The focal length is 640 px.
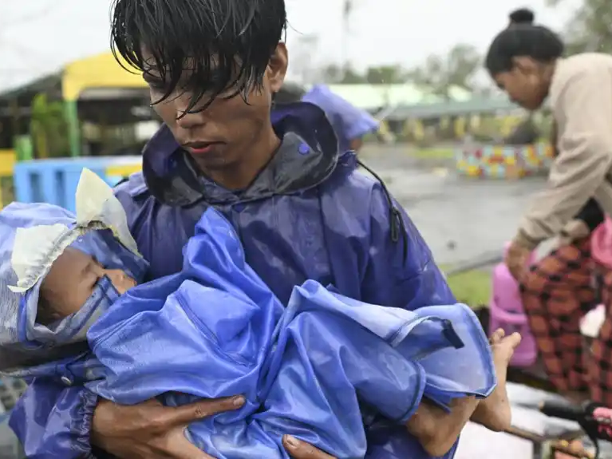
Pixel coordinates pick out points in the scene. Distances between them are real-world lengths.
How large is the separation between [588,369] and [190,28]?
1.86 m

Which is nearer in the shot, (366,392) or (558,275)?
(366,392)

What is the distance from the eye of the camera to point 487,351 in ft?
2.24

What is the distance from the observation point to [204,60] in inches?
24.7

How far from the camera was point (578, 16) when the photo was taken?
258 centimetres

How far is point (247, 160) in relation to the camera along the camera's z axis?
2.46 ft

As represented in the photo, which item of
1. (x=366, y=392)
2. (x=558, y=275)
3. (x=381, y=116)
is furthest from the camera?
(x=381, y=116)

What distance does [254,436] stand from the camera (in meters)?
0.64

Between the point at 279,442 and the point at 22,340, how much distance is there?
0.94 feet

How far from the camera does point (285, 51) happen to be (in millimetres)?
722

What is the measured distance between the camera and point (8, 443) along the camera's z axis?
1.02 metres

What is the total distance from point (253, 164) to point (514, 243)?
117 cm

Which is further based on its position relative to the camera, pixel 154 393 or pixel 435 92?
pixel 435 92

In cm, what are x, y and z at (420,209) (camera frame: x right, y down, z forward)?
(48, -8, 263)

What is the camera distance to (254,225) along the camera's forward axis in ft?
2.46

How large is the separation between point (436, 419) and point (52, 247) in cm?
45

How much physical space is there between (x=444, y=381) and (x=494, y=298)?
194 centimetres

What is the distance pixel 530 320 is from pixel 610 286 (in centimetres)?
33

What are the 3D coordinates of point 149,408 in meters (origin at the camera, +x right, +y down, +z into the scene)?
(-0.16, 0.19, 0.67)

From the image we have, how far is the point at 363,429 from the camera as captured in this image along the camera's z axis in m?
0.65

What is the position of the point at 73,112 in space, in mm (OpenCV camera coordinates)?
(-773, -391, 2139)

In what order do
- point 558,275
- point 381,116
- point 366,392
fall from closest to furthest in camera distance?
1. point 366,392
2. point 558,275
3. point 381,116
